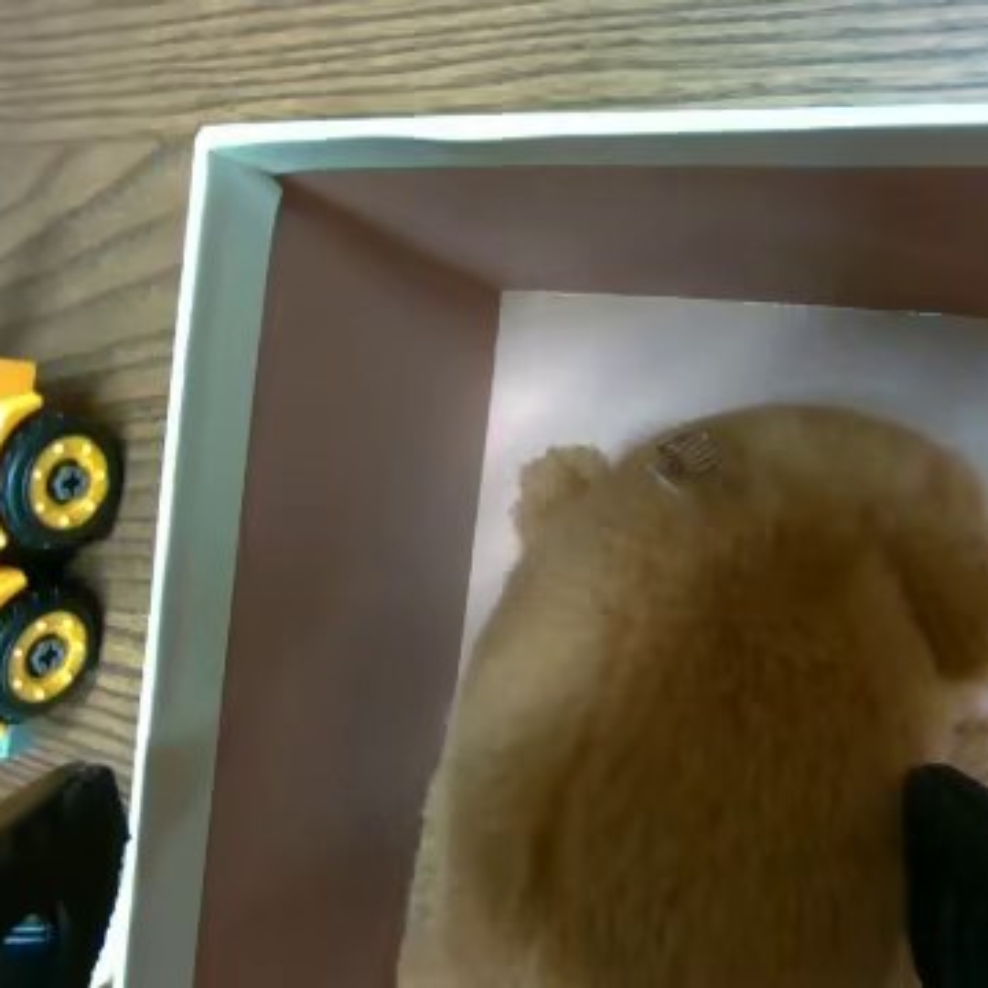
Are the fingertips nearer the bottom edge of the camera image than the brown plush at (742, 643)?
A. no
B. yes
B
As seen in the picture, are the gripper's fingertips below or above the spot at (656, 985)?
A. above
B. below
A
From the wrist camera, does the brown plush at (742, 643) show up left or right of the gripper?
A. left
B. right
B
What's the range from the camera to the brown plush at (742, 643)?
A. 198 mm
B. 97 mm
B
